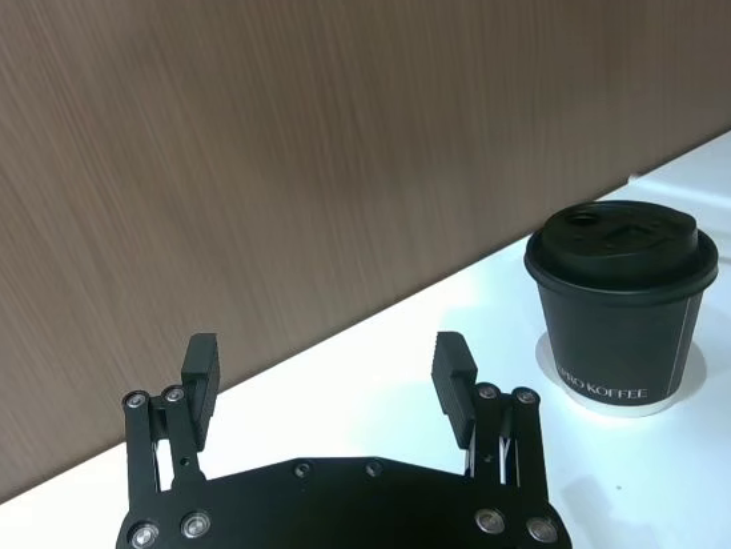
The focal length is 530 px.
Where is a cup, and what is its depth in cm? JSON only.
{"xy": [623, 269], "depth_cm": 25.4}
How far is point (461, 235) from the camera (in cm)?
47.7
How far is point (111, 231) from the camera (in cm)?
34.5
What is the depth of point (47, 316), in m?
0.344
